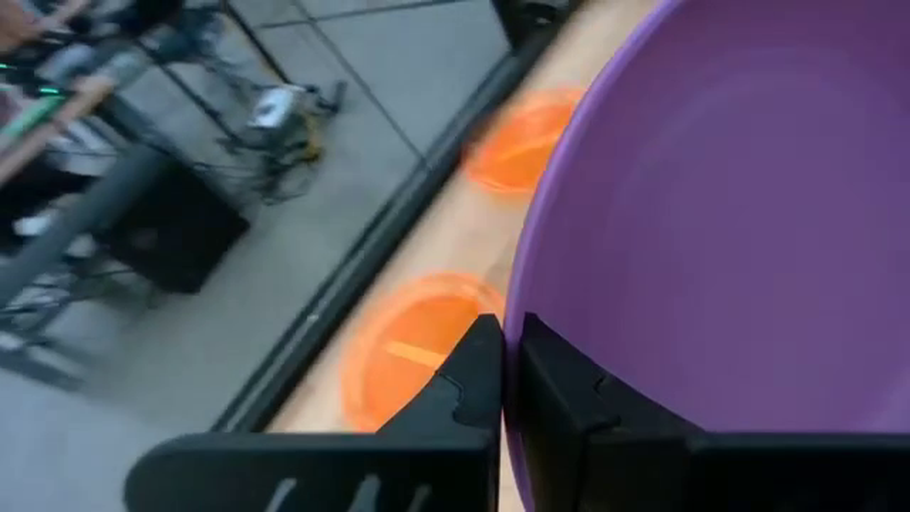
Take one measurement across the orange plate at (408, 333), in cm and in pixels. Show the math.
Real span: about 15.7 cm
Opposite edges: (343, 398), (475, 279)
Apparent span = sqrt((475 - 343)^2 + (398 - 279)^2) = 178 px
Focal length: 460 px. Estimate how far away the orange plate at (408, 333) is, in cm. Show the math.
Distance from the camera = focal length * real span / apparent span = 460 * 15.7 / 178 = 40.6 cm
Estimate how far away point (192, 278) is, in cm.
237.0
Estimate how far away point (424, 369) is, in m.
0.387
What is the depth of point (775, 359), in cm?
13.1
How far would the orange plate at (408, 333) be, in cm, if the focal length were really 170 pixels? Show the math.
Distance from the camera = focal length * real span / apparent span = 170 * 15.7 / 178 = 15.0 cm
